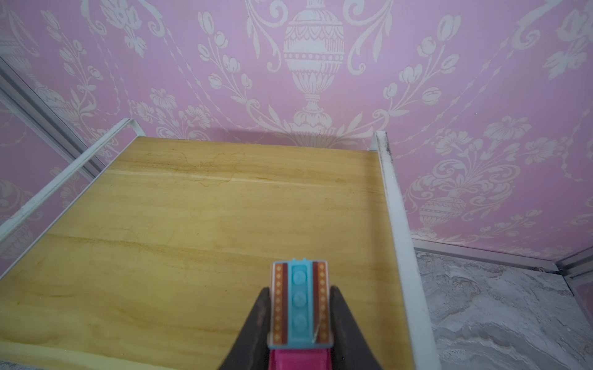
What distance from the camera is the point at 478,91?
0.270 meters

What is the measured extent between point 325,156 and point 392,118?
165mm

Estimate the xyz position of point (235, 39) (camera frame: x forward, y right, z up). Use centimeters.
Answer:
(28.6, -8.5, 18.3)

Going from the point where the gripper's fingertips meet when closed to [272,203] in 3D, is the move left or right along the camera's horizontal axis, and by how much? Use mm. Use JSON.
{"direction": "left", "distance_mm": 22}

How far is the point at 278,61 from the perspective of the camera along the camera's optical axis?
294 millimetres

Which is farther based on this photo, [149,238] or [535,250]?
[535,250]

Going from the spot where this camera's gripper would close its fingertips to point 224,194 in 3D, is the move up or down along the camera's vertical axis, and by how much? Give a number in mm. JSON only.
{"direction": "up", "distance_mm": 39}

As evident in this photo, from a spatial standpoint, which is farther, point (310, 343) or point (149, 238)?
point (149, 238)

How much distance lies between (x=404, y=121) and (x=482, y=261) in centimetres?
40.9

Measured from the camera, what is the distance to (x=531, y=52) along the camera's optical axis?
9.16 inches

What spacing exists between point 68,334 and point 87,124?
0.535 meters

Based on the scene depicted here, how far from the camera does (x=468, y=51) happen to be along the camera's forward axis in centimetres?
24.3

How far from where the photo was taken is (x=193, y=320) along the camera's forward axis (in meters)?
0.132

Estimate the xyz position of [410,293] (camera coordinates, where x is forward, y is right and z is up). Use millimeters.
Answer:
(116, 63, -58)

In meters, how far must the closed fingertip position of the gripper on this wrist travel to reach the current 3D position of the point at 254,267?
0.065

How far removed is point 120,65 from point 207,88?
0.153 metres

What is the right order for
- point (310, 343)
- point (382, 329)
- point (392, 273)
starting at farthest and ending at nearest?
point (392, 273)
point (382, 329)
point (310, 343)

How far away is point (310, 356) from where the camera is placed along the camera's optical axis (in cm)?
8.1

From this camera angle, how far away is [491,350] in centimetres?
38.1

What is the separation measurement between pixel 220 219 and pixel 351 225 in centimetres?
11.1

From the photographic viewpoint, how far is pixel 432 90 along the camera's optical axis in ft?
0.920

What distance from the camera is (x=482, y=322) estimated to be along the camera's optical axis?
0.407 meters

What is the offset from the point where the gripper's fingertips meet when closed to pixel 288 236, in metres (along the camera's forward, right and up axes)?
(0.071, -0.007, 0.010)

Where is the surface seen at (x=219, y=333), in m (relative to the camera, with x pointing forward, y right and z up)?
(0.127, -0.047, -0.087)

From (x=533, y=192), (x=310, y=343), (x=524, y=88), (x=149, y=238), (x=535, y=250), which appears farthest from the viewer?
(x=535, y=250)

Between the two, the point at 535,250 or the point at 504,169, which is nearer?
the point at 504,169

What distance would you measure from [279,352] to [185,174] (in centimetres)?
18.3
